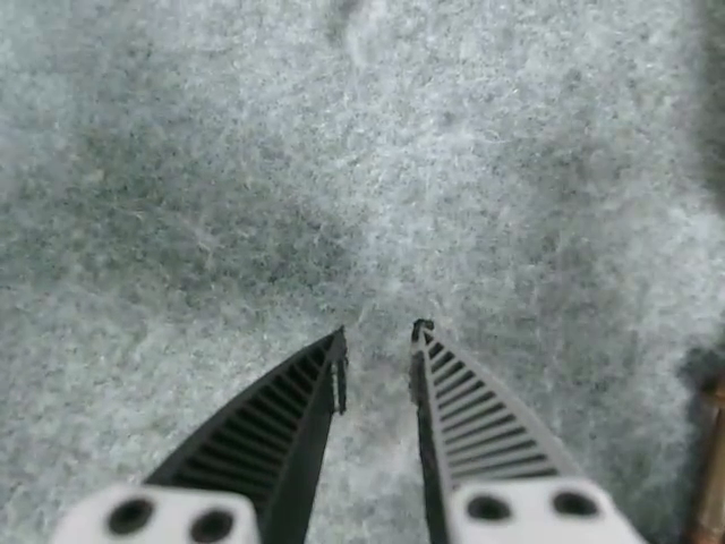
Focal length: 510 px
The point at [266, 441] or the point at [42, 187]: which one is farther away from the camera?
The point at [42, 187].

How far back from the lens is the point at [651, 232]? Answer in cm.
16.5 cm.

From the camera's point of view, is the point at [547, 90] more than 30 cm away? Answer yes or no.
No.

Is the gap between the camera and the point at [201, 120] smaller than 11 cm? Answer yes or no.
No.

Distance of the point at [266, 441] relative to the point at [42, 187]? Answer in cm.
12.0 cm.

